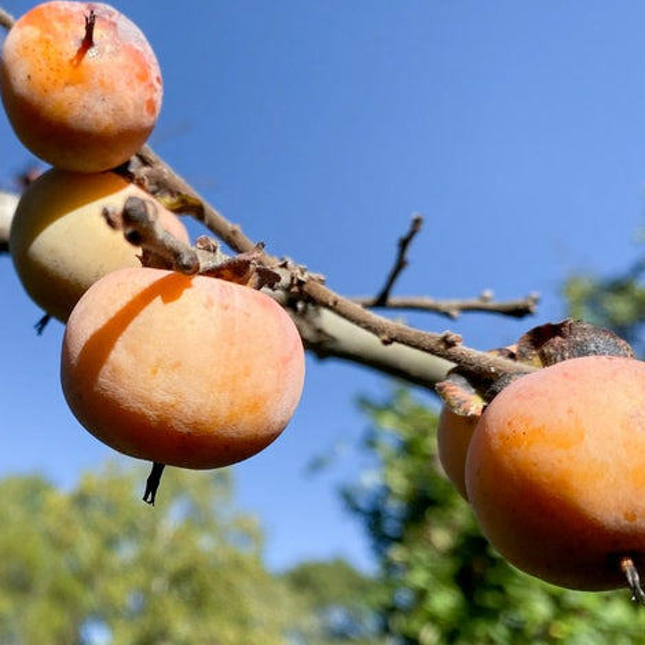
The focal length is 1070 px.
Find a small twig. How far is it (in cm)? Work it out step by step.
Location: (315, 285)
Edge pixels: (131, 167), (527, 370)
Size in the image = sqrt((527 - 131)^2 + (370 - 167)^2) = 445 px
Real size ≈ 7.2 cm
Distance from the camera = focal length * real size / size in the image = 1070 * 7.2 / 445 = 17.3 cm
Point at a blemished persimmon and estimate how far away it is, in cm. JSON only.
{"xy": [598, 472], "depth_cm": 13.9}
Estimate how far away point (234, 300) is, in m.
0.150
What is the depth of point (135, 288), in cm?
14.6
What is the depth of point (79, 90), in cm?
17.8
